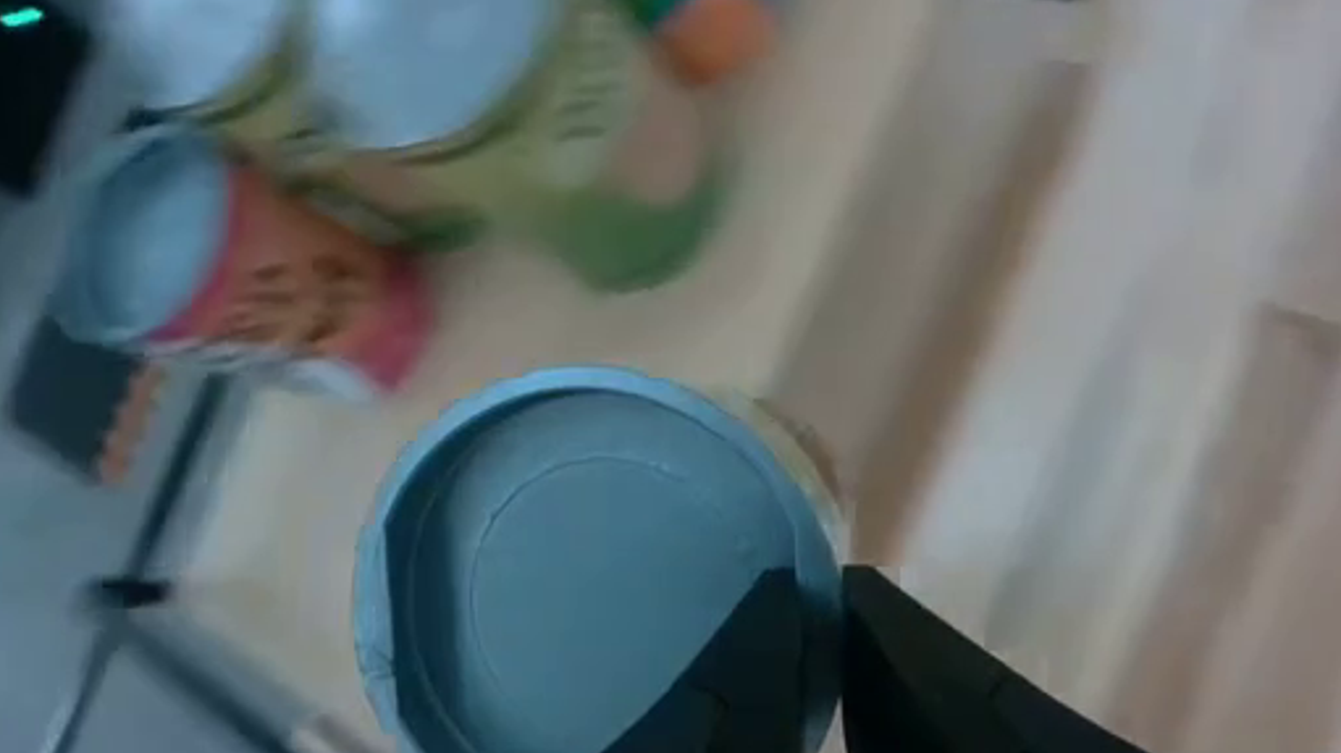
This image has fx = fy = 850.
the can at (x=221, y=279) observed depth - 232 mm
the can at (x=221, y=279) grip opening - 56 mm
